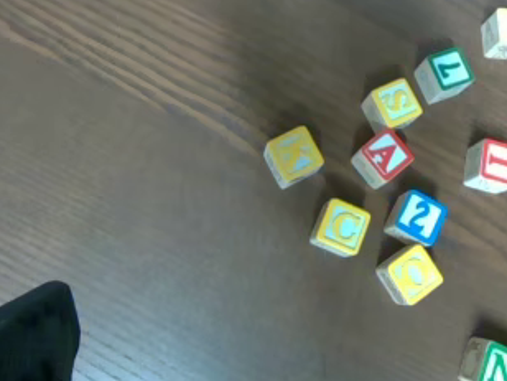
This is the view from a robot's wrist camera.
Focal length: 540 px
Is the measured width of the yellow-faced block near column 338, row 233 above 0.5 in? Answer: yes
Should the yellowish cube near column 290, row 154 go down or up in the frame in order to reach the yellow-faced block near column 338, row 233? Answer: down
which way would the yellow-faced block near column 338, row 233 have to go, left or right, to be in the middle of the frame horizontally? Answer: left
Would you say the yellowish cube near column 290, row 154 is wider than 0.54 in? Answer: yes
